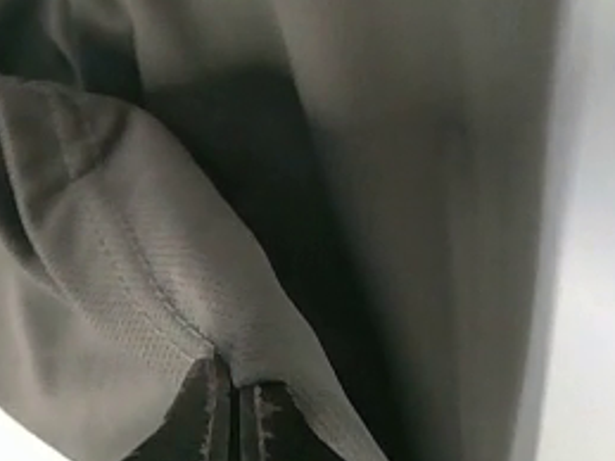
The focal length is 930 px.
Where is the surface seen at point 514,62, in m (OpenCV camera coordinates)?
(0.039, -0.032, 0.178)

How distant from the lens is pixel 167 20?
211 mm

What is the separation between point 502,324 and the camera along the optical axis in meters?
0.204

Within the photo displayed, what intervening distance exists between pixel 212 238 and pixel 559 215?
6.9 centimetres

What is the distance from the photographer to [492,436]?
0.711ft

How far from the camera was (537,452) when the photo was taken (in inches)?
8.55

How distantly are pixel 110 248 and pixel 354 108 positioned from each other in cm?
5.9

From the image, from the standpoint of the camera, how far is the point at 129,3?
0.212 meters

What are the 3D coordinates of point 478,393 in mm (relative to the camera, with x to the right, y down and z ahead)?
(38, 37, 212)

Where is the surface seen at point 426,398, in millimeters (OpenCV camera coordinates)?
(27, 38, 214)

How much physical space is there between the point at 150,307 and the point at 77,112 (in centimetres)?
5.4

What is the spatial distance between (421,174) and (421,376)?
4.8 cm

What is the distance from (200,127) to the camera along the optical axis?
0.696ft

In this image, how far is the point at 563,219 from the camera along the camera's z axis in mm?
186

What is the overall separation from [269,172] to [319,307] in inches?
1.29

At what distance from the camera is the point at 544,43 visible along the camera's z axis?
174mm

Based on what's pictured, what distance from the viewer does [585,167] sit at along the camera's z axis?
0.177 m

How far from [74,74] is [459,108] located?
102 millimetres
